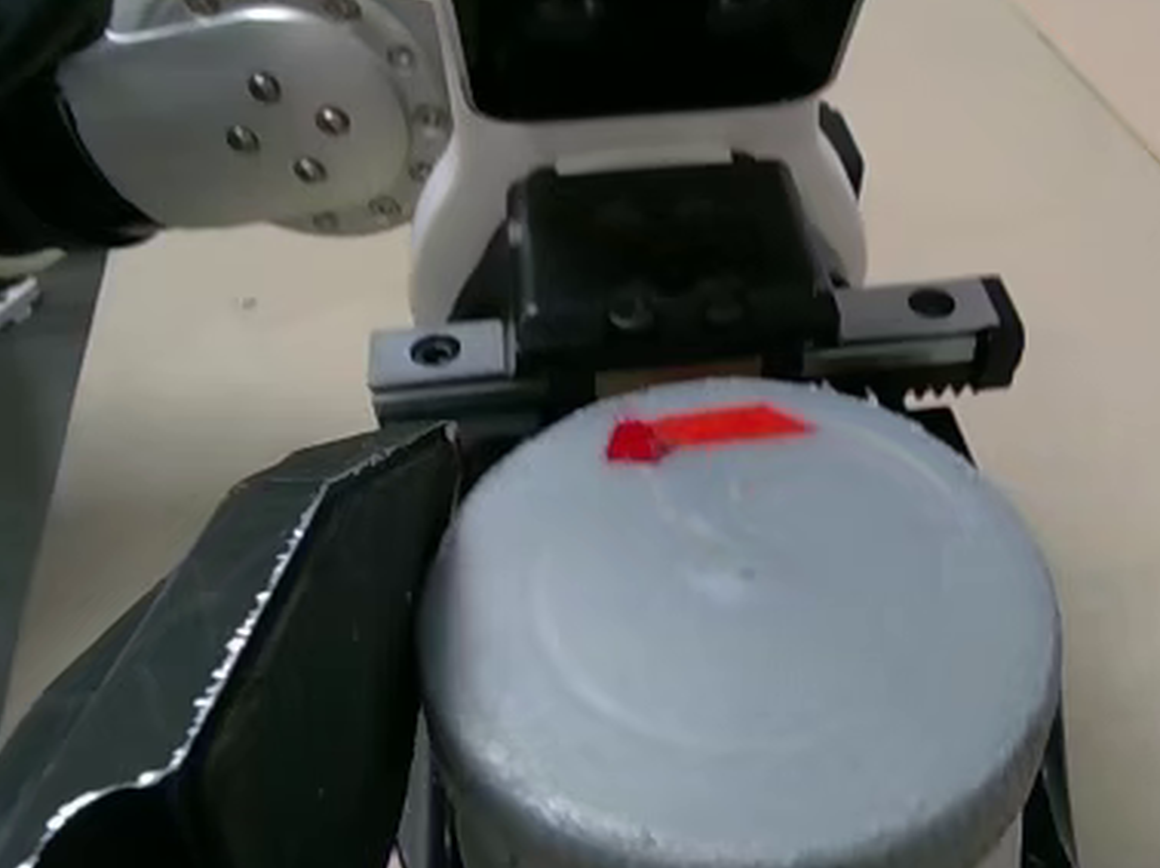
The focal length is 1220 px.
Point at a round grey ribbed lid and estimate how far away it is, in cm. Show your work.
Position in the image: (738, 682)
Edges: (420, 623), (1054, 697)
Span in the image = sqrt((1054 - 420)^2 + (697 - 623)^2) = 638 px
Actual span ≈ 4.5 cm
Distance from the camera = focal length * actual span / span in the image = 1220 * 4.5 / 638 = 8.6 cm
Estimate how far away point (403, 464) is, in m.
0.085
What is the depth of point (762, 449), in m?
0.102
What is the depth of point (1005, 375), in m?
0.152
